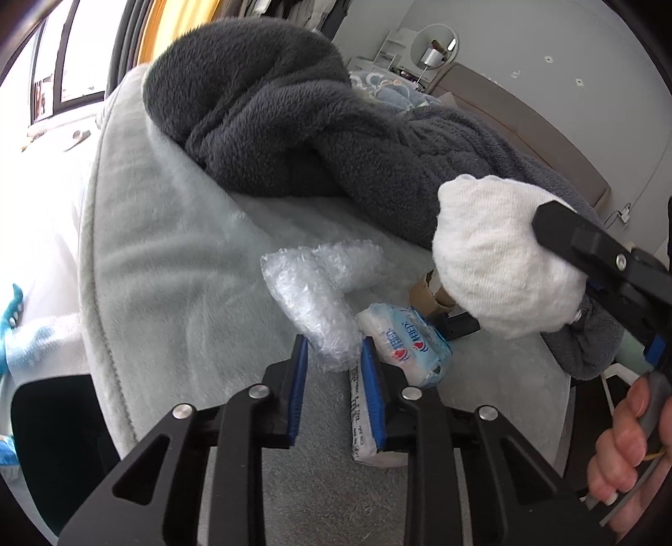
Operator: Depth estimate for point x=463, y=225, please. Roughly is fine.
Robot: 9 cm from the camera.
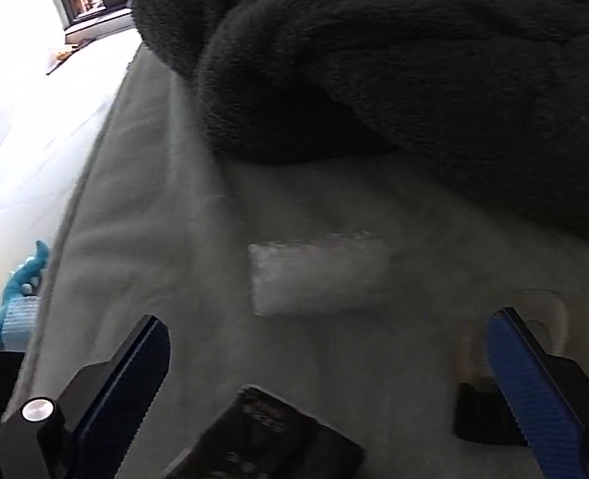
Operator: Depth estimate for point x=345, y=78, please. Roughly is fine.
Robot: 21 cm from the camera.
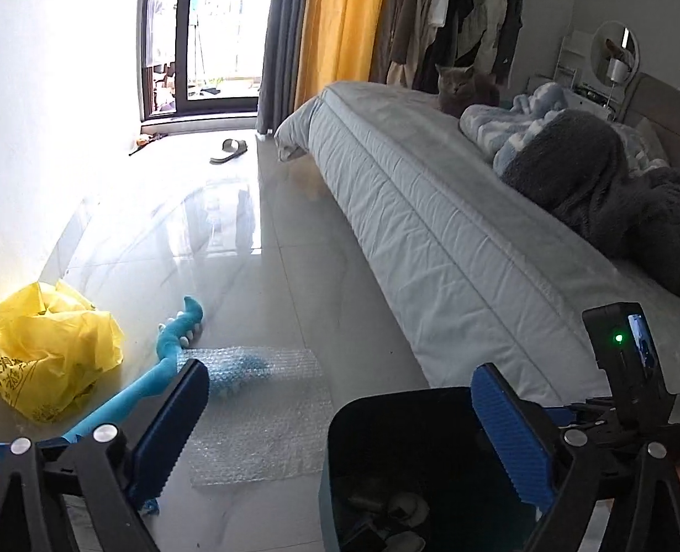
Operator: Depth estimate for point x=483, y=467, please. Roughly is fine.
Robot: 37 cm from the camera.
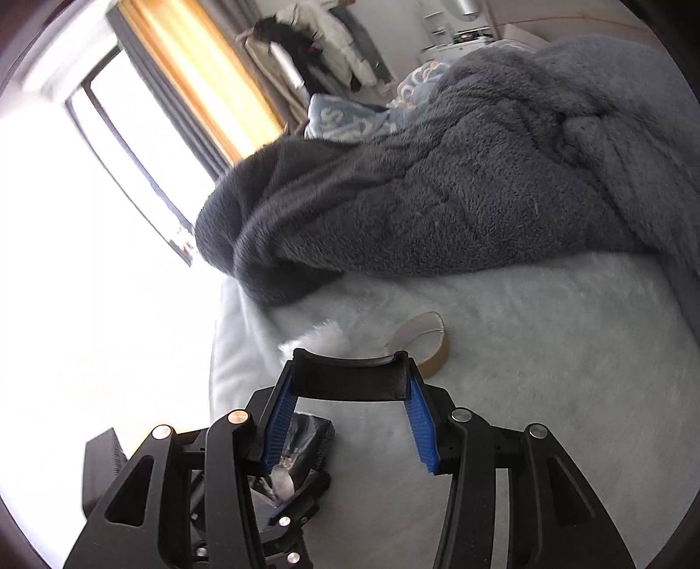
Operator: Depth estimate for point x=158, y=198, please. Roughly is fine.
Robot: 174 cm from the camera.
